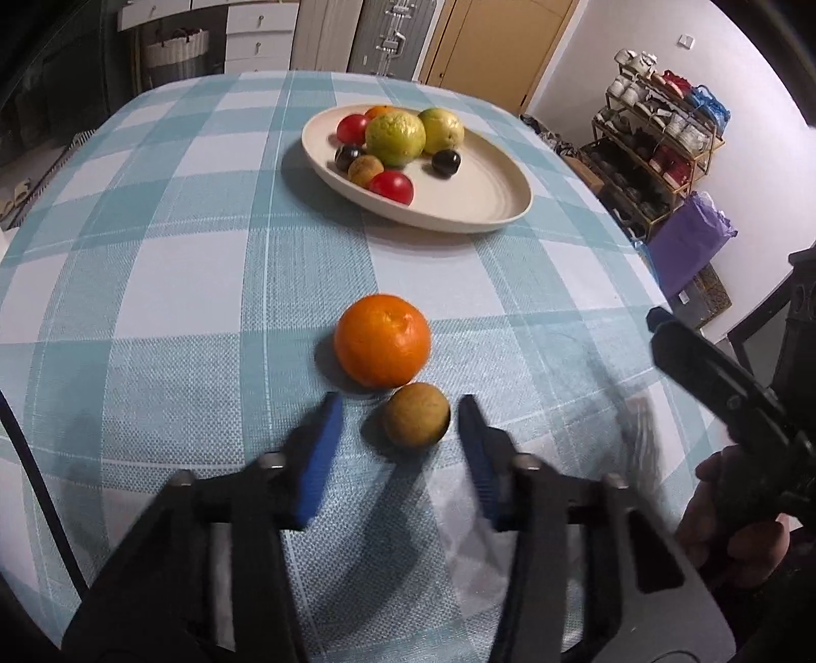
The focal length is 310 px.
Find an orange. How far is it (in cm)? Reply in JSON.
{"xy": [383, 338], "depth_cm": 12.1}
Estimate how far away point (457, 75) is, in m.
1.720
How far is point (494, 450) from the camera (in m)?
0.083
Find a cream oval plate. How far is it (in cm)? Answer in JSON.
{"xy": [485, 173], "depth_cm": 27.7}
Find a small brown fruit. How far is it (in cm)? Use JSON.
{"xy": [416, 414], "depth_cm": 11.4}
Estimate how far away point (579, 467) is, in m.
0.142
